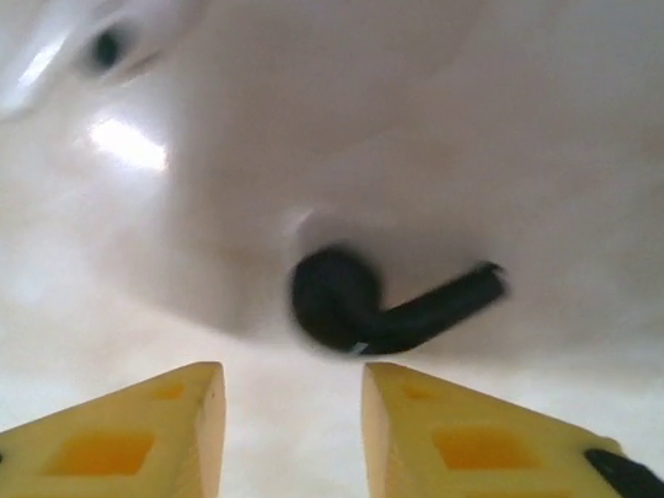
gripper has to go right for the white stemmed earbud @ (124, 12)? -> no
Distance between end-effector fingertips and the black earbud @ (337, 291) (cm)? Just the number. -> 1.9
